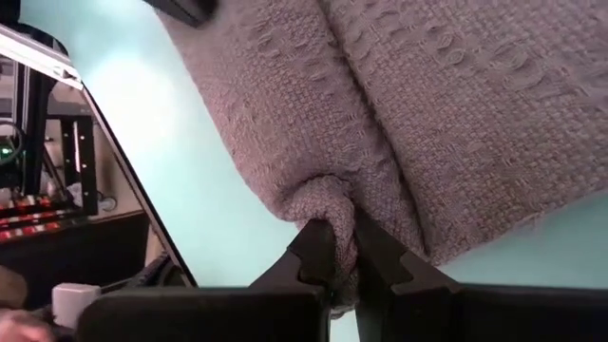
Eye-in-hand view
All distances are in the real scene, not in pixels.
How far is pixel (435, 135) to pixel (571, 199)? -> 40 mm.
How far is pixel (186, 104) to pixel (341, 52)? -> 112 mm.
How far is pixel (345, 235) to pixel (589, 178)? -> 67 mm.
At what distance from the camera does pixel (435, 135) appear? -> 103 mm.
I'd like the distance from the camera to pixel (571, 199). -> 81 mm.
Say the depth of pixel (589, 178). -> 81 mm.
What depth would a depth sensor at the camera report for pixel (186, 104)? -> 188 mm.
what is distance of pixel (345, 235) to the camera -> 88 mm.
